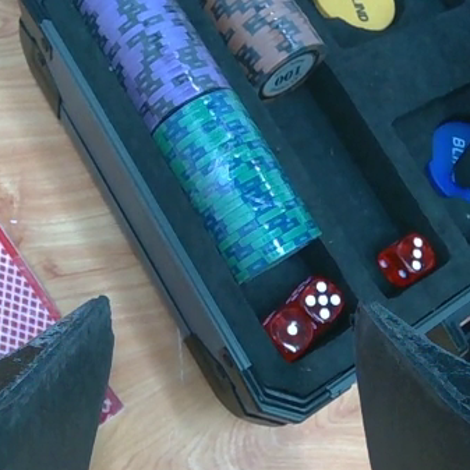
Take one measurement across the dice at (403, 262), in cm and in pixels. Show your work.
Real size ≈ 2.3 cm
Edges: (384, 275), (430, 246)
Apparent size = √((430 - 384)² + (275 - 246)²) = 54 px
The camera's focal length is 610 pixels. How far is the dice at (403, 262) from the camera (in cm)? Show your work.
Distance = focal length × real size / apparent size = 610 × 2.3 / 54 = 26.0 cm
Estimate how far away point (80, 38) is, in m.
0.241
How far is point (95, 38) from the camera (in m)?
0.240
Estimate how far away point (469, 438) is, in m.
0.078
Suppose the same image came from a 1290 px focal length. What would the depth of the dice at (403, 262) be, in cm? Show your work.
Distance = focal length × real size / apparent size = 1290 × 2.3 / 54 = 54.9 cm
